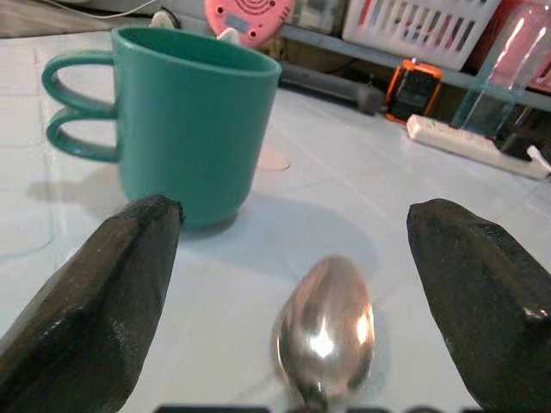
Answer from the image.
Q1. How far should the jaws open to grab the mug located at (189, 120)?
A1. 0.102 metres

Q2. From the camera, how far is the mug located at (189, 120)?
A2. 0.152 metres

Q3. How far is the metal spoon located at (325, 331) from me, looking through this camera?
A3. 0.142 metres

